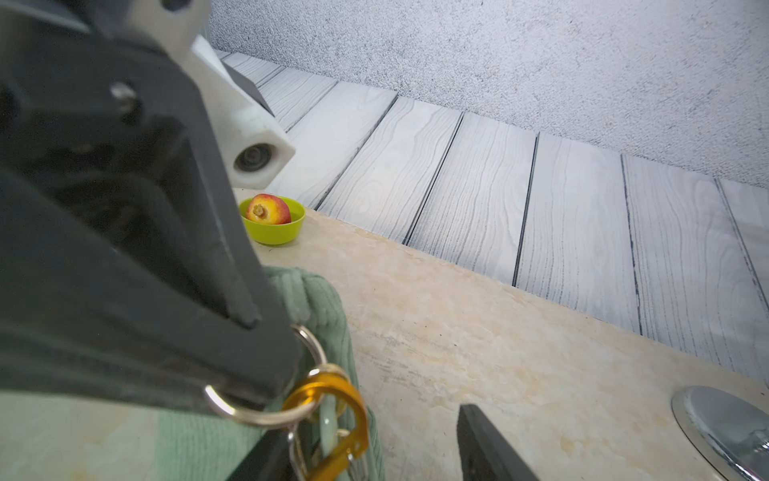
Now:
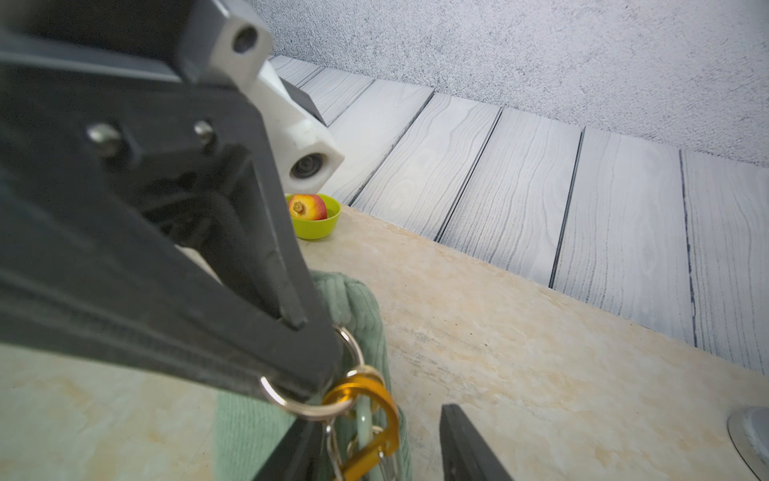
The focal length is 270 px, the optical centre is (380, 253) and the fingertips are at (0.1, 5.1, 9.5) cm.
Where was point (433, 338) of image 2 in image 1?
[403, 342]
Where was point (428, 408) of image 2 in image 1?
[399, 415]
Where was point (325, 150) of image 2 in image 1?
[273, 141]
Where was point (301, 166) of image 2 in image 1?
[247, 157]
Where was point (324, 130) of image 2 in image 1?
[272, 120]
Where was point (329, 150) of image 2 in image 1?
[278, 141]
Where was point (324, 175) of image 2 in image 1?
[274, 169]
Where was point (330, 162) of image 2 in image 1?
[280, 155]
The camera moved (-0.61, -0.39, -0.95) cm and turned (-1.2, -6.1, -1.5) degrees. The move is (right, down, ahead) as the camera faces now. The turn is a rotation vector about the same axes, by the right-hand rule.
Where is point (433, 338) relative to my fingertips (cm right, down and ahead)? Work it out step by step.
Same point in image 1: (403, 342)
Lens distortion: small
Without the rotation = (403, 342) rotated by (1.2, 6.1, 1.5) degrees = (430, 338)
Shift in x = 430 - 433 = -3 px, too small to triangulate
Estimated depth: about 34.9 cm
Right of the camera: about 6.8 cm
Down from the camera: about 10.2 cm
Offset = (right, down, depth) - fingertips = (6.8, 10.2, 34.9) - (0.1, 5.1, 9.5) = (6.7, 5.1, 25.4) cm
Is that point where the fingertips would close? no
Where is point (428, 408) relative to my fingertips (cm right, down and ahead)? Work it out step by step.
Same point in image 1: (399, 415)
Lens distortion: small
Without the rotation = (399, 415) rotated by (1.2, 6.1, 1.5) degrees = (424, 410)
Shift in x = 424 - 428 = -4 px, too small to triangulate
Estimated depth: about 27.8 cm
Right of the camera: about 4.9 cm
Down from the camera: about 14.8 cm
Offset = (right, down, depth) - fingertips = (4.9, 14.8, 27.8) - (0.1, 5.1, 9.5) = (4.8, 9.7, 18.3) cm
Is that point where the fingertips would close? no
